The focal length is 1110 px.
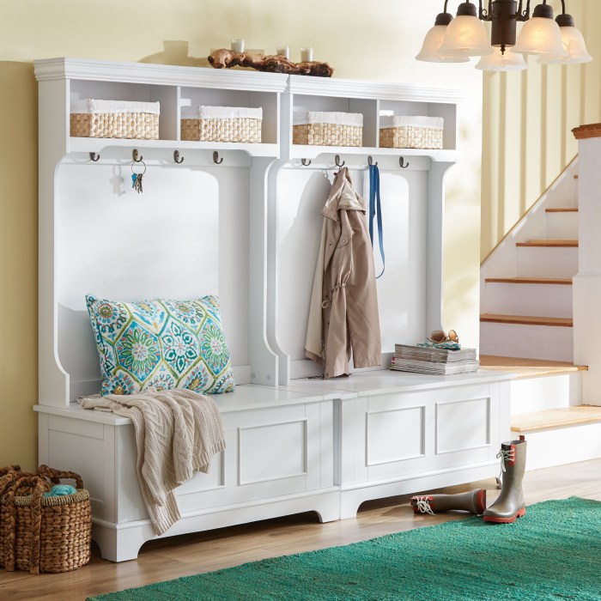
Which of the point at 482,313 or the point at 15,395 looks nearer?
the point at 15,395

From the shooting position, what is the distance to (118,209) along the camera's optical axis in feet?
13.7

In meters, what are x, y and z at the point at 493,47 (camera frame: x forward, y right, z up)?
(3.92, 0.68, 0.89)

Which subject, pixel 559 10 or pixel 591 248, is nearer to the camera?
pixel 591 248

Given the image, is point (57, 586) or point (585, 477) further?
point (585, 477)

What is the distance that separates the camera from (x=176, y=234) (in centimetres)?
437

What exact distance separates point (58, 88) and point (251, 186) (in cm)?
99

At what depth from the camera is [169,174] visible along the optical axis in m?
4.31

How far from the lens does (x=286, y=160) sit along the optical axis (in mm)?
4457

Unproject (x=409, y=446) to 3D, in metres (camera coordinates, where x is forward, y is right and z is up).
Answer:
(4.56, 0.45, -0.60)

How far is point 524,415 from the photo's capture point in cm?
551

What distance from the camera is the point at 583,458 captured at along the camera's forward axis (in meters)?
5.43

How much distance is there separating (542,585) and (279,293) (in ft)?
5.83

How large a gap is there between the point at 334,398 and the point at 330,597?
113 centimetres

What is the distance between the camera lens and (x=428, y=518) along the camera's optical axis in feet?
14.2

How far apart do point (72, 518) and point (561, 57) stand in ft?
7.39

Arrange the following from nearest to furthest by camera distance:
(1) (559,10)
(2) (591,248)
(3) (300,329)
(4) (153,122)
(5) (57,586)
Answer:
(5) (57,586) → (4) (153,122) → (3) (300,329) → (2) (591,248) → (1) (559,10)

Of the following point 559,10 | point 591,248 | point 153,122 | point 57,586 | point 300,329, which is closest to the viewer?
point 57,586

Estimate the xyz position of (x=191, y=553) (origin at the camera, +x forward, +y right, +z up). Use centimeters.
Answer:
(382, -38, -87)

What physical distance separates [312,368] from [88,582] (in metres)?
1.63

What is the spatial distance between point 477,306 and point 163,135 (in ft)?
6.62

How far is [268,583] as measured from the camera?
135 inches

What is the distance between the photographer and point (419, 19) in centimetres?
512
